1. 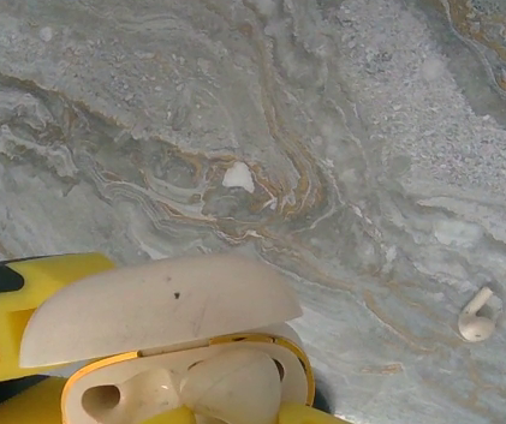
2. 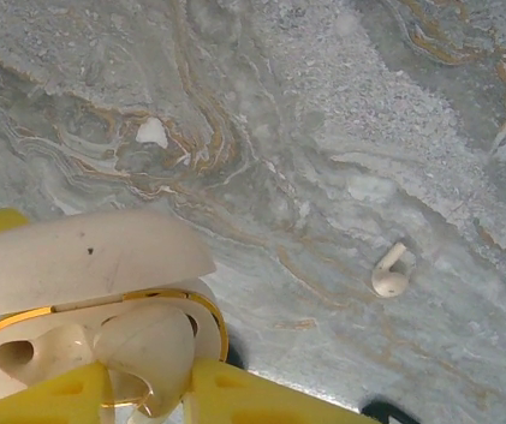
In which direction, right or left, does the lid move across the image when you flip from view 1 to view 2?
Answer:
left
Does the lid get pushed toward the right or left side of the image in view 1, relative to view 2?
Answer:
right
